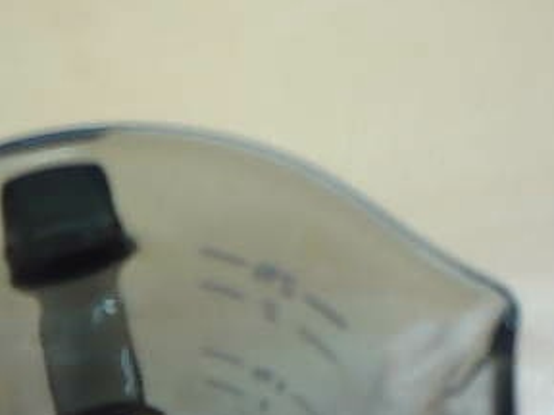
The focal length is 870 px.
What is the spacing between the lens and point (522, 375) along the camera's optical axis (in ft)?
0.667

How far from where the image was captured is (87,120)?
0.260m

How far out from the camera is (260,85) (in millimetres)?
280

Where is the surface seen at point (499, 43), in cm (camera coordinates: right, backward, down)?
(7.8, -31.0, -5.8)

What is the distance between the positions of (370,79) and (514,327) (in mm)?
103

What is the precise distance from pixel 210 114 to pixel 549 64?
12.1cm

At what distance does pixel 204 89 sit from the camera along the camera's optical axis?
0.276m

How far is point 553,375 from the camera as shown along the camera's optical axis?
0.669ft

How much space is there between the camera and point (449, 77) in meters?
0.291

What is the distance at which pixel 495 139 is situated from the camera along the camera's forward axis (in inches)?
10.57

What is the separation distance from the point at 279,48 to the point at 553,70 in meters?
0.093

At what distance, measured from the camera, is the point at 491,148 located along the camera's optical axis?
26.4 centimetres

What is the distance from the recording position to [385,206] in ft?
0.793

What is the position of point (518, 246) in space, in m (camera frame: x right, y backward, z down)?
(0.063, -0.234, 0.010)

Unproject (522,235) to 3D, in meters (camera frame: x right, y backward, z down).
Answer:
(0.065, -0.237, 0.007)
